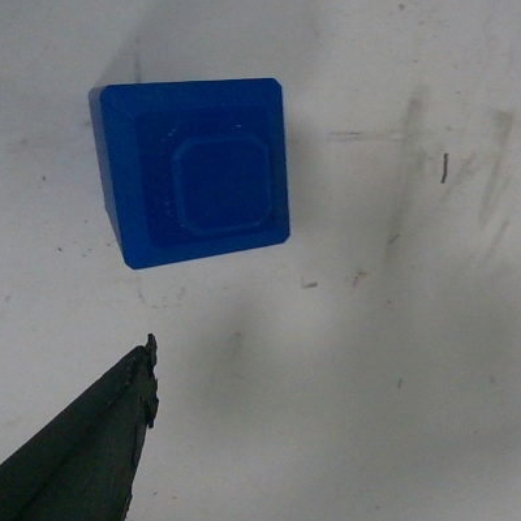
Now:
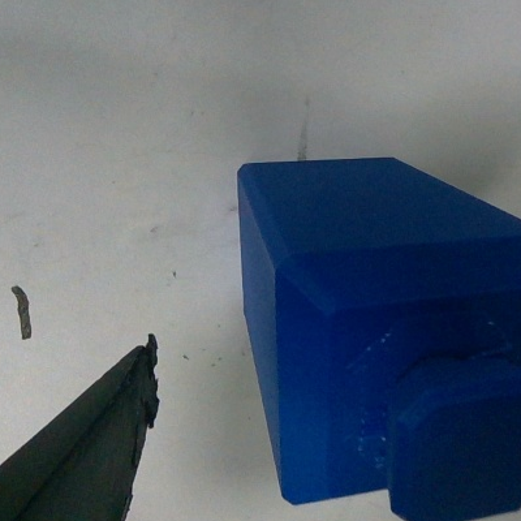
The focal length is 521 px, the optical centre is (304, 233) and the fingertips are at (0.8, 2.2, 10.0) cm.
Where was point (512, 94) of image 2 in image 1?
[292, 34]
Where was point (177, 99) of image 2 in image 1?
[33, 36]
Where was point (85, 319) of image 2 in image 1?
out of view
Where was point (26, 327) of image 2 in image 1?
out of view
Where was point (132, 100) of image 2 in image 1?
out of view
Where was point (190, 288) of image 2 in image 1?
[59, 190]
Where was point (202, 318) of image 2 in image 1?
[71, 215]
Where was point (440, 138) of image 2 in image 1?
[244, 67]
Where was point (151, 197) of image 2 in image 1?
[18, 115]
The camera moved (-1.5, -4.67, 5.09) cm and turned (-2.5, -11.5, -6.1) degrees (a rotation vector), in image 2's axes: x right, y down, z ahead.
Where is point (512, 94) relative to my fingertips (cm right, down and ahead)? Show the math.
Match in image 1: (292, 34)
Lens distortion: small
With the camera's turn undone = (292, 34) rotated by (2.5, 11.5, 6.1) degrees = (422, 9)
Parallax in x = 422 - 512 = -90 px
Pixels from centre = 422 - 304 = 118 px
Depth = (focal length * move right - pixels from centre * move ahead) / parallax = (521 * (-1.5) - 118 * 5.09) / (-90) = (-781.5 - 600.62) / (-90) = -1382.12 / (-90) = 15.4 cm
Right of the camera = (x - centre x) * depth / focal length = (512 - 304) * 15.4 / 521 = 6.1 cm
Down from the camera = (y - centre y) * depth / focal length = (94 - 233) * 15.4 / 521 = -4.1 cm
From the fingertips = (right, down, depth) - fingertips = (6.1, -4.1, 15.4) - (0.8, 2.2, 10.0) = (5.3, -6.3, 5.4) cm
Between the fingers? no
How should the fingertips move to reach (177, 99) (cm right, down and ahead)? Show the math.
Match in image 1: (33, 36)
Lens distortion: small
With the camera's turn undone = (33, 36) rotated by (2.5, 11.5, 6.1) degrees = (173, 4)
Parallax in y = 4 - 99 = -95 px
Pixels from centre = 4 - 233 = -229 px
Depth = (focal length * move down - pixels from centre * move ahead) / parallax = (521 * (-4.67) - (-229) * 5.09) / (-95) = (-2433.07 - (-1165.61)) / (-95) = -1267.46 / (-95) = 13.3 cm
Right of the camera = (x - centre x) * depth / focal length = (177 - 304) * 13.3 / 521 = -3.2 cm
Down from the camera = (y - centre y) * depth / focal length = (99 - 233) * 13.3 / 521 = -3.4 cm
From the fingertips = (right, down, depth) - fingertips = (-3.2, -3.4, 13.3) - (0.8, 2.2, 10.0) = (-4.0, -5.6, 3.3) cm
Between the fingers? no
